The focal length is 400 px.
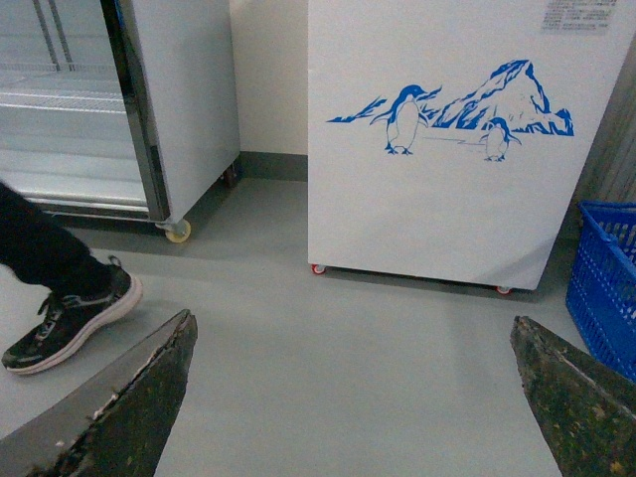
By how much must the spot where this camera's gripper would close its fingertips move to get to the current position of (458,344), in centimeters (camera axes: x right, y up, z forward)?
(27.5, -18.0, 69.4)

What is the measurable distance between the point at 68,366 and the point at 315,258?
1.834ft

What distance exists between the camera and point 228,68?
3.721 ft

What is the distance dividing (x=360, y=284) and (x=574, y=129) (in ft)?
1.70

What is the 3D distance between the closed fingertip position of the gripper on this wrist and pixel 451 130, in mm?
689

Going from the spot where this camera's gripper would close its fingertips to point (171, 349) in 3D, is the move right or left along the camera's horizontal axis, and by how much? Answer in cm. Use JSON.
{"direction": "left", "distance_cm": 4.0}

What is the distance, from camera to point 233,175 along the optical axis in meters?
1.33

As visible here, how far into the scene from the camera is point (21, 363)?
0.78 metres

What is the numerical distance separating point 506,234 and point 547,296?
0.24 m

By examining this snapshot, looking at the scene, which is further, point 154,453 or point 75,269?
point 75,269

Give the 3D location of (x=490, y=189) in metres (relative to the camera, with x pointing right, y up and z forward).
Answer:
(0.330, 0.105, 0.754)

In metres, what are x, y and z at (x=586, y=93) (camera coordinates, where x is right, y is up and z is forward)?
(0.438, 0.244, 0.639)

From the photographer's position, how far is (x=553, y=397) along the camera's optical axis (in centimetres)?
8.4

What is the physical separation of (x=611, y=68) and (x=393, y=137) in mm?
351

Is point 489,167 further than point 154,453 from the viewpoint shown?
Yes

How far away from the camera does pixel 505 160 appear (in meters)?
0.72

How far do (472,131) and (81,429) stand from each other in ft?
2.46

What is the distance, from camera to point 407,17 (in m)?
0.64

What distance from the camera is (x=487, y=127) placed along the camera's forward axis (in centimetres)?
69.5

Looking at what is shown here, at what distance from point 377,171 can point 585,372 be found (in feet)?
2.38

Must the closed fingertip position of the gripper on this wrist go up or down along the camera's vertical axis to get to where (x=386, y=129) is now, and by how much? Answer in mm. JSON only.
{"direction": "up", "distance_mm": 234}

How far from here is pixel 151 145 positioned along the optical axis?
0.86 metres

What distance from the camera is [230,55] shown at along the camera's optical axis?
44.75 inches

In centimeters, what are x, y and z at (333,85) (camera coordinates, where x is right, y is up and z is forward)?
(2.9, 28.5, 71.3)
